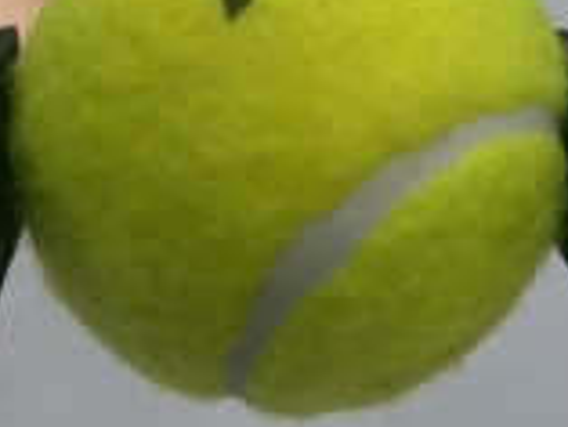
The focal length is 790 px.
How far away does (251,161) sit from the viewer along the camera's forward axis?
0.062 m

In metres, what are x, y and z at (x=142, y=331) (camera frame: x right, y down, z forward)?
(-0.013, 0.011, 0.074)

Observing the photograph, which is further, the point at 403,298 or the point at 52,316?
the point at 52,316

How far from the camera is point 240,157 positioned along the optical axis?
6.2 cm

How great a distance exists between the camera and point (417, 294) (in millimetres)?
70

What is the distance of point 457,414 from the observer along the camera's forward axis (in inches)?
10.51

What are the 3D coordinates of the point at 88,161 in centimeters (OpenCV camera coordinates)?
(-1.7, -0.5, 6.7)

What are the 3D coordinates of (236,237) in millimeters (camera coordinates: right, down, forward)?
(-4, 2, 64)

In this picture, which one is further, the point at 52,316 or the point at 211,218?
the point at 52,316

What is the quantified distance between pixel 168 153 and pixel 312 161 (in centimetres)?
1.2

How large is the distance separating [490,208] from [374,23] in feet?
0.063

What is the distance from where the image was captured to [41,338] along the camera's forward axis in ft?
0.874

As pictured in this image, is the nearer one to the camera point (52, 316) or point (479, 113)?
point (479, 113)

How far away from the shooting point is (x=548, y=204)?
3.05 inches

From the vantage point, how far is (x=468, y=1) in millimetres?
68

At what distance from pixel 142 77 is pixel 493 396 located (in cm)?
23.5

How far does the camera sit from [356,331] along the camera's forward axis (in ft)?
0.230

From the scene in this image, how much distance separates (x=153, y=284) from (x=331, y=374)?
0.061ft

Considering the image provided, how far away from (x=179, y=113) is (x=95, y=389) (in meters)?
0.213

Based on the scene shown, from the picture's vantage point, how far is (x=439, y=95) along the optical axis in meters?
0.065

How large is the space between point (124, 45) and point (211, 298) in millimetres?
23
